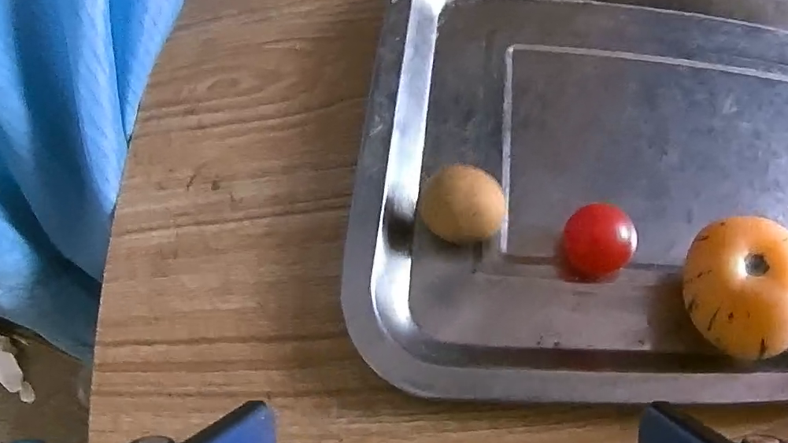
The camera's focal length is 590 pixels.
### which is narrower irl: the small brown fruit located at x=462, y=213 or the orange persimmon-like fruit located at x=752, y=286?
small brown fruit

### If the robot picked up the red cherry tomato located at x=598, y=241, would it need to carry it left or right to reach the small brown fruit located at x=462, y=213?
left

### To reach the orange persimmon-like fruit located at x=752, y=286, does the red cherry tomato located at x=598, y=241 need to go left or right, judging by the image?
right

### Would the red cherry tomato located at x=598, y=241 be too wide to fit between fingers spread 2 in apart?
No.

